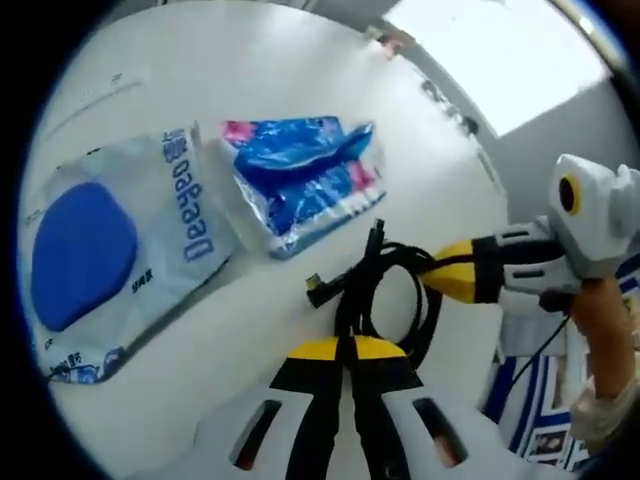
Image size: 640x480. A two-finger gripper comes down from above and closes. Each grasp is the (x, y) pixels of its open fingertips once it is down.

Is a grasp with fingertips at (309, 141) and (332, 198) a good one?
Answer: Yes

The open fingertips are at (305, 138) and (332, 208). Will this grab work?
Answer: Yes

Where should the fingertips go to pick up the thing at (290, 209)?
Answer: [[332, 140], [370, 217]]

